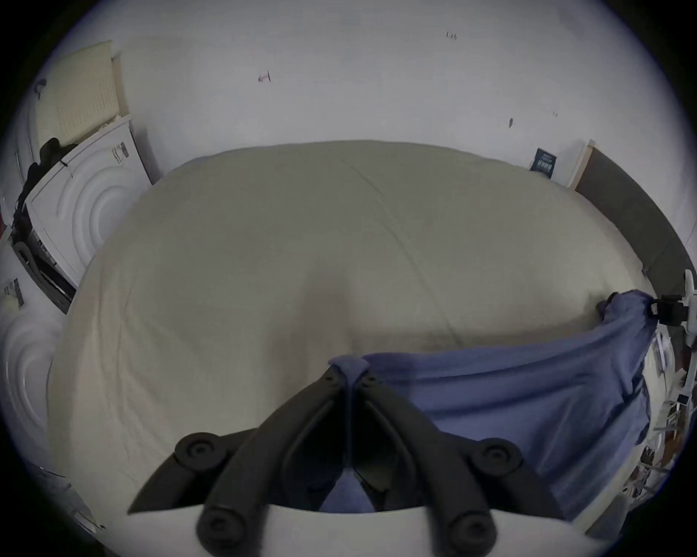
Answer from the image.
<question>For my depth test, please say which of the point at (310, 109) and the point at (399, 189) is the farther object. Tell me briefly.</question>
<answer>The point at (310, 109) is further away.</answer>
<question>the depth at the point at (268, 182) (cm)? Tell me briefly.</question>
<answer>I'd estimate 42.2 cm.</answer>
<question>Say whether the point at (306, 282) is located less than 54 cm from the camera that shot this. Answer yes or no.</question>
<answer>yes</answer>
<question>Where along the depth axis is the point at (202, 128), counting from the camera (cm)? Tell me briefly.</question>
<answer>It's about 56.3 cm away.</answer>
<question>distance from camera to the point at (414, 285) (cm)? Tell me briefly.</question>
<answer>24.4 cm, roughly.</answer>
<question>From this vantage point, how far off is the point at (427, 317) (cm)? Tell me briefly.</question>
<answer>Its depth is about 21.8 cm.</answer>
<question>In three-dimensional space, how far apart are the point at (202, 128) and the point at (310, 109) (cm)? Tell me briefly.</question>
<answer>It's about 44.8 cm.</answer>
